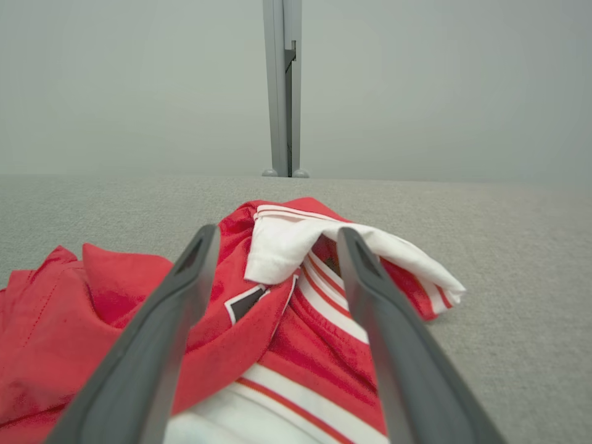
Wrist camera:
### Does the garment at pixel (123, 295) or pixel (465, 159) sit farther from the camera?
Pixel (465, 159)

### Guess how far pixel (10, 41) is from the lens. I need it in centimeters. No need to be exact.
About 59 centimeters

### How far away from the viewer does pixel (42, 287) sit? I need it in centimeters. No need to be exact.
About 18 centimeters

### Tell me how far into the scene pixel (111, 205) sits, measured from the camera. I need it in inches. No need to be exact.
About 13 inches

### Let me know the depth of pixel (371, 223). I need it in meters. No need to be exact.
About 0.29 meters

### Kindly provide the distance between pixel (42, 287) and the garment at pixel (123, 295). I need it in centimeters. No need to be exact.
About 7 centimeters

